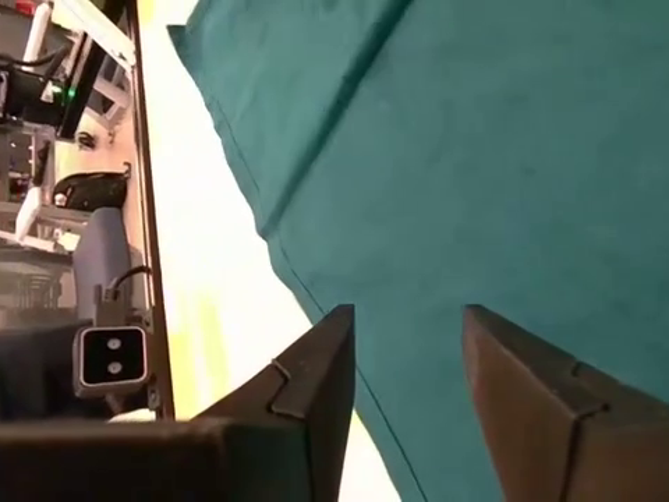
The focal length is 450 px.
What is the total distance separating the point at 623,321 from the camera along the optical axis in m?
0.11

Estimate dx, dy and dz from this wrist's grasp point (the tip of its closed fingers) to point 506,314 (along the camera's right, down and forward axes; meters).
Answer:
(0.035, 0.001, 0.033)

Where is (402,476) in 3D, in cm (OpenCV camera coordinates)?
(2.6, 8.5, 16.9)

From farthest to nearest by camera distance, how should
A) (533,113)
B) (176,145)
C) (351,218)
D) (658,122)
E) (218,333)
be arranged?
(176,145), (218,333), (351,218), (533,113), (658,122)

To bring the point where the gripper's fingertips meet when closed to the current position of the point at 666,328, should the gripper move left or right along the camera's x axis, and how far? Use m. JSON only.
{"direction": "right", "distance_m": 0.063}

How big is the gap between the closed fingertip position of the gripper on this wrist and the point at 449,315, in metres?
0.06

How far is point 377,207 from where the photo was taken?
192 mm

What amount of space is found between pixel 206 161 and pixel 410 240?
206 millimetres

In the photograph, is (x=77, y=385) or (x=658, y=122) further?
(x=77, y=385)

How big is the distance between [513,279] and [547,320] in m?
0.02

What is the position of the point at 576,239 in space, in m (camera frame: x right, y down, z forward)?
(0.070, -0.003, 0.125)

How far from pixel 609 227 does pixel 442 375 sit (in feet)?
0.24

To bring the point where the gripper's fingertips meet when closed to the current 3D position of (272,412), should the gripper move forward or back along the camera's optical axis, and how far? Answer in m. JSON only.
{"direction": "back", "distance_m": 0.049}

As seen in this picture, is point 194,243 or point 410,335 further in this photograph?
point 194,243

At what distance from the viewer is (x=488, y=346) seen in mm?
86

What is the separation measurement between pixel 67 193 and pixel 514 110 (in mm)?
3452

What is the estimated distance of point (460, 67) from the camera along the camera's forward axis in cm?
16.3

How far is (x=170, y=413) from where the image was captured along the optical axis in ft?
1.15

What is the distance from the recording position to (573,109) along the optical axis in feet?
0.42

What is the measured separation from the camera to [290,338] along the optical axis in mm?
233

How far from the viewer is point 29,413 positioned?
0.72 meters

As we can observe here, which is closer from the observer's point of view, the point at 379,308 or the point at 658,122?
the point at 658,122

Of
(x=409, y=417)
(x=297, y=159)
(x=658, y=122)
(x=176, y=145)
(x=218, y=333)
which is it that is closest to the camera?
(x=658, y=122)

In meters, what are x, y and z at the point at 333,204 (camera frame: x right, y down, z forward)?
(0.000, -0.022, 0.214)

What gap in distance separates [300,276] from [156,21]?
0.36 m

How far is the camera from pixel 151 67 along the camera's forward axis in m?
0.46

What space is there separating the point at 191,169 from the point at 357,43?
0.623ft
